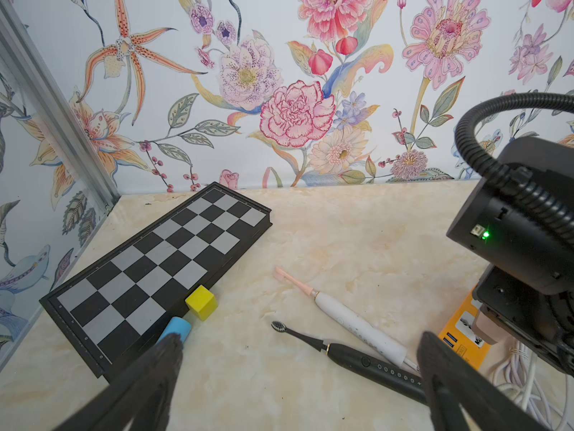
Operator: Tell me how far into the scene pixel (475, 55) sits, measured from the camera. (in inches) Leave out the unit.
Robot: 17.4
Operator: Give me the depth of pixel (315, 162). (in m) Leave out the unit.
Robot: 0.572
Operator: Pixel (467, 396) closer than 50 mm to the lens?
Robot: No
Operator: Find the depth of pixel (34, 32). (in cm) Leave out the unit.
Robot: 40.4
